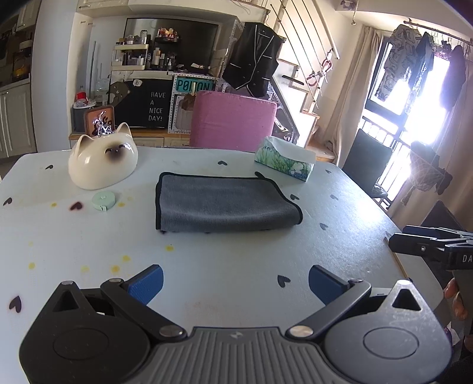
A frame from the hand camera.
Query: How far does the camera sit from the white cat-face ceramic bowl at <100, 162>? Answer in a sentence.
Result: The depth is 38.1 centimeters.
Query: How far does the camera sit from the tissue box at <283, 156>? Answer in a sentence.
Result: The depth is 61.6 centimeters.
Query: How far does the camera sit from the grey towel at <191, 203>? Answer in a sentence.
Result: The depth is 43.3 centimeters.
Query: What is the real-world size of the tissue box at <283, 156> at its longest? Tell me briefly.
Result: close to 17.2 centimeters
